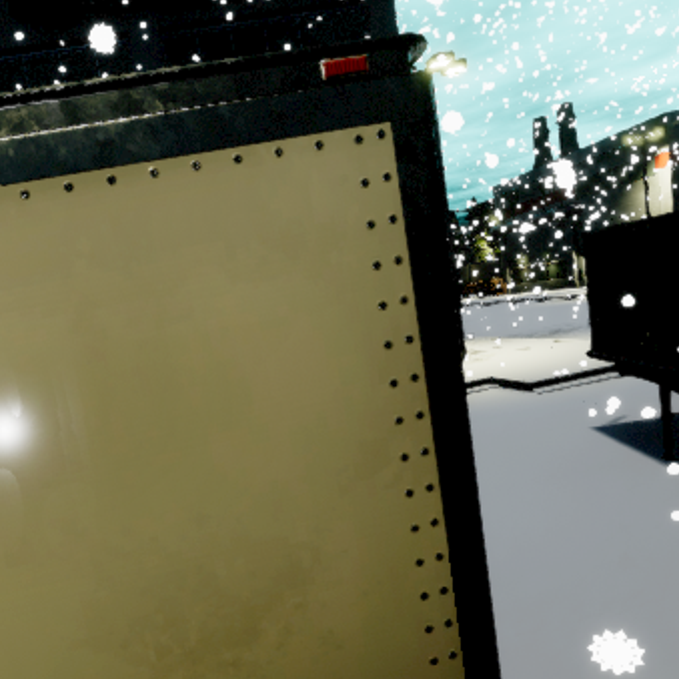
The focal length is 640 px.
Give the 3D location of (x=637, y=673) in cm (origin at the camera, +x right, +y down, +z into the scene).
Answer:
(236, 269, 516)

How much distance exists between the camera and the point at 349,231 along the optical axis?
2.00 m

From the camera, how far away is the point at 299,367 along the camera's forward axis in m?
1.96

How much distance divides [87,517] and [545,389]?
54.6 ft

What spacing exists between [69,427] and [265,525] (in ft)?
2.20

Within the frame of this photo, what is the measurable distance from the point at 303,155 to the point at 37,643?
1.67 metres

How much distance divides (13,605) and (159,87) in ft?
5.17

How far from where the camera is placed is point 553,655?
553 centimetres

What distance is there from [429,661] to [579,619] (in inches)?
185

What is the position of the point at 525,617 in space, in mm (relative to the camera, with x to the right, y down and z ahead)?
(1789, 2727, 6218)

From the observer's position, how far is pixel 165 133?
1.83 m

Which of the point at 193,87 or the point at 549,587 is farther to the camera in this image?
the point at 549,587

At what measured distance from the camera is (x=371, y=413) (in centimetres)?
202

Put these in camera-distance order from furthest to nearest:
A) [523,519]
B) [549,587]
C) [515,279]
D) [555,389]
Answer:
[515,279] > [555,389] > [523,519] > [549,587]

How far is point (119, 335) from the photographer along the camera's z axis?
1.81m

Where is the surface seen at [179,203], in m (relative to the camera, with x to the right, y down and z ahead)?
(-0.47, -0.38, 1.86)

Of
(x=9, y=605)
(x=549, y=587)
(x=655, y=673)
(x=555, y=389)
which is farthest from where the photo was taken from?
(x=555, y=389)

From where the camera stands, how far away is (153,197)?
6.03 feet

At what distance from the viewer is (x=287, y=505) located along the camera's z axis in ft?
6.42

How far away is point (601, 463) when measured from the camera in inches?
425

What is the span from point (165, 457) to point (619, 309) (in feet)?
36.4

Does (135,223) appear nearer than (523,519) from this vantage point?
Yes

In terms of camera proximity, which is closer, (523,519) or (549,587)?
(549,587)
